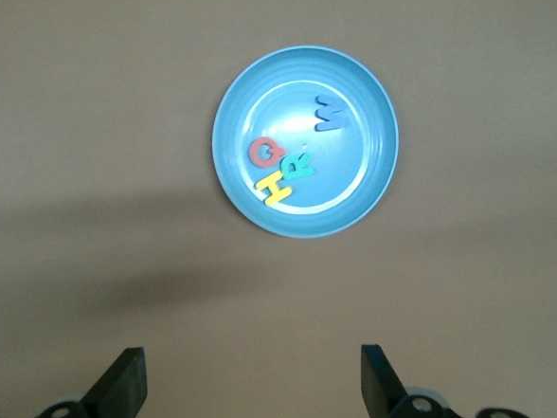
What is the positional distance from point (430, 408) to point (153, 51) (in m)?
0.39

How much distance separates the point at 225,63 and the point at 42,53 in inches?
7.01

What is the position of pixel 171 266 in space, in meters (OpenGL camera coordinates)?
(-0.118, -0.064, -0.405)

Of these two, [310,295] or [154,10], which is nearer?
[154,10]

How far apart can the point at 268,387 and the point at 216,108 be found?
331mm

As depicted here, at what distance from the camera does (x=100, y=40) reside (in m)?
0.36

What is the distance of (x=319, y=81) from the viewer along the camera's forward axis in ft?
1.28

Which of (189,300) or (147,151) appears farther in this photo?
(189,300)

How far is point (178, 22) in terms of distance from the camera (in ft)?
1.22

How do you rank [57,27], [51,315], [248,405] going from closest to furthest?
1. [57,27]
2. [51,315]
3. [248,405]

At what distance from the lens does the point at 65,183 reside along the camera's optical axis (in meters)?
0.38

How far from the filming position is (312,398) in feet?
1.48

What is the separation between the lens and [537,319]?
18.65 inches

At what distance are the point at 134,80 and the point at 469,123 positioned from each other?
37.2cm

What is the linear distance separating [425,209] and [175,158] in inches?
11.45

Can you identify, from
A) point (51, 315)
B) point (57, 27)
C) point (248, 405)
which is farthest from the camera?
point (248, 405)

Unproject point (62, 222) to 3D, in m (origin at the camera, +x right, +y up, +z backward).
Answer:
(-0.227, -0.014, -0.383)

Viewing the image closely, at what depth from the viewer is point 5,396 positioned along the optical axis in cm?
40.2

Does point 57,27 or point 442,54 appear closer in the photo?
point 57,27

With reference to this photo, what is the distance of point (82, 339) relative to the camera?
0.40 m

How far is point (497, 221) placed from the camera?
0.45 meters

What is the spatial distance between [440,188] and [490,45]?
16.8cm

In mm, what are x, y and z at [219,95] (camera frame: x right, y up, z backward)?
(-62, 119, -385)
